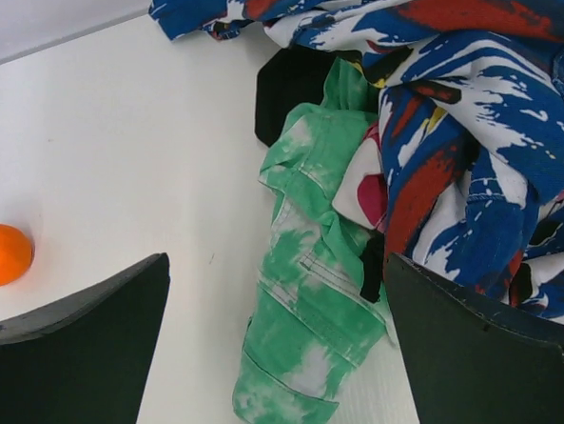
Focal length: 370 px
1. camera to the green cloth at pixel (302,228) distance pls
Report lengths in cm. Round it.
~30cm
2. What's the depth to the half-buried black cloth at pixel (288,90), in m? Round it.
~0.38m
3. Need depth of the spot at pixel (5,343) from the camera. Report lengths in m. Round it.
~0.06m
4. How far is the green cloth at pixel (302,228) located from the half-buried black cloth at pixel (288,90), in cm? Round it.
~16cm
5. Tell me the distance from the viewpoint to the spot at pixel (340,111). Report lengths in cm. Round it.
~30cm
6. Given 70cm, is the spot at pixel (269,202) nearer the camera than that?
Yes
